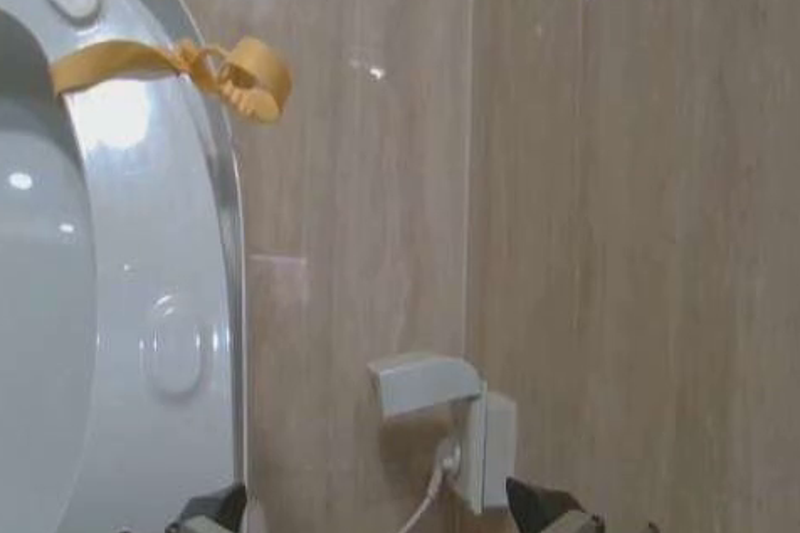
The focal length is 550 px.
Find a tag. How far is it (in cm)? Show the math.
Pixel: (192, 71)
Endpoints: (68, 54), (291, 85)
Size in pixels = √((291 − 68)² + (85 − 54)²) = 225 px
Actual size ≈ 14.6 cm
Distance from the camera = focal length × actual size ÷ size in pixels = 550 × 14.6 ÷ 225 = 35.7 cm
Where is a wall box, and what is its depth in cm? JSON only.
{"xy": [463, 424], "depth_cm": 55.9}
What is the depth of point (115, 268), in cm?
32.6
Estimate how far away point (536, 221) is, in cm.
57.4
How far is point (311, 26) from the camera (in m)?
0.696
